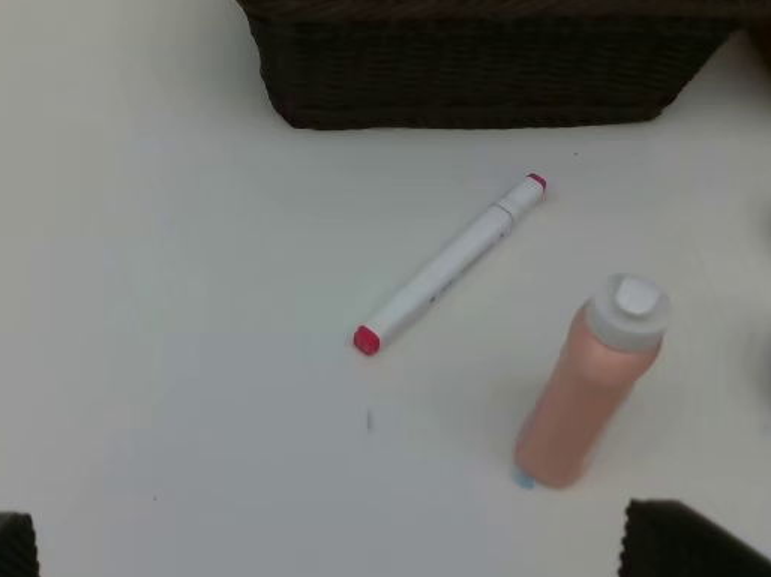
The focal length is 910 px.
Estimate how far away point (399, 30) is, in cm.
43.2
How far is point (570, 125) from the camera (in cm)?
52.8
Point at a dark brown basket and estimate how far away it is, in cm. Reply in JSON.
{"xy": [377, 38], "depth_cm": 43.6}
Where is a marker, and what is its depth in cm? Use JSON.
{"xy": [507, 212], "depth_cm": 48.0}
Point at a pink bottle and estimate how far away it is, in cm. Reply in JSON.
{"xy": [614, 342], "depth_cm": 33.4}
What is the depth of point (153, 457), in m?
0.406
